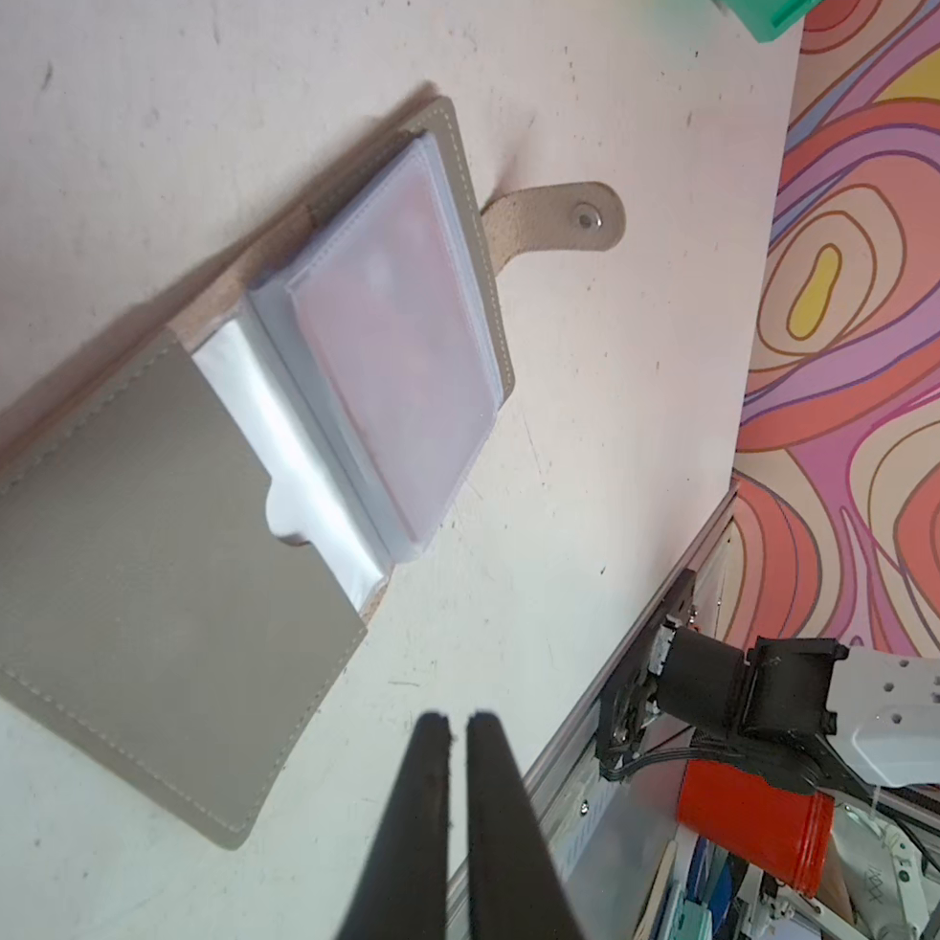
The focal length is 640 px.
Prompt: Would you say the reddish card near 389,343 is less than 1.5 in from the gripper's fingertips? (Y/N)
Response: N

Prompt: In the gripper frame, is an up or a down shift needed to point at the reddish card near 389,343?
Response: up

